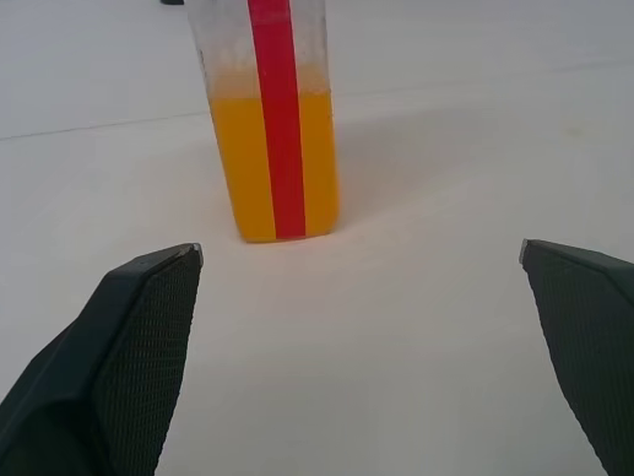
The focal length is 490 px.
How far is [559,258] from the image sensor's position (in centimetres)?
8.7

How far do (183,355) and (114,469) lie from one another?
0.087ft

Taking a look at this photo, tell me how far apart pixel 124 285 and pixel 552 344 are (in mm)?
76

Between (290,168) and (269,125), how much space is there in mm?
18

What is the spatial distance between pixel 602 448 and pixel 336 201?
0.131 m

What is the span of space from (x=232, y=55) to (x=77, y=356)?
0.117 metres

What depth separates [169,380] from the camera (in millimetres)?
82

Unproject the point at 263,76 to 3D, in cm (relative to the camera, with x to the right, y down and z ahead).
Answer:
(-1.8, -5.3, 15.7)

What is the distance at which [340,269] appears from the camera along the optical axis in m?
0.181

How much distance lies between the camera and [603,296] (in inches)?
2.91

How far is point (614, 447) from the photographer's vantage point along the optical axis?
0.237ft

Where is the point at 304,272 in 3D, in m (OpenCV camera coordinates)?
(-0.004, 0.013, 0.181)

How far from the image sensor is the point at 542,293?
0.093m

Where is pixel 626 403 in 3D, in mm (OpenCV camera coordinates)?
(45, 24, 69)

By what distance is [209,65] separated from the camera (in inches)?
6.12

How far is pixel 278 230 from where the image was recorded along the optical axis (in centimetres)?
19.3

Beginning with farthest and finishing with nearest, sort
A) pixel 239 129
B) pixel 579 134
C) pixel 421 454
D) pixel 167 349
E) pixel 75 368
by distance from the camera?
pixel 579 134
pixel 239 129
pixel 421 454
pixel 167 349
pixel 75 368

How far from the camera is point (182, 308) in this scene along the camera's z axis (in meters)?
0.090

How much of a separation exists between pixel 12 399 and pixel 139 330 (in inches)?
0.66

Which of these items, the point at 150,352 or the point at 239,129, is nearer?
the point at 150,352

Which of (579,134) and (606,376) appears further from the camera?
(579,134)

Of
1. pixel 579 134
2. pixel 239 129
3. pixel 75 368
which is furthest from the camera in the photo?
pixel 579 134

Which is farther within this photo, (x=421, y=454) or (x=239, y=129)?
(x=239, y=129)
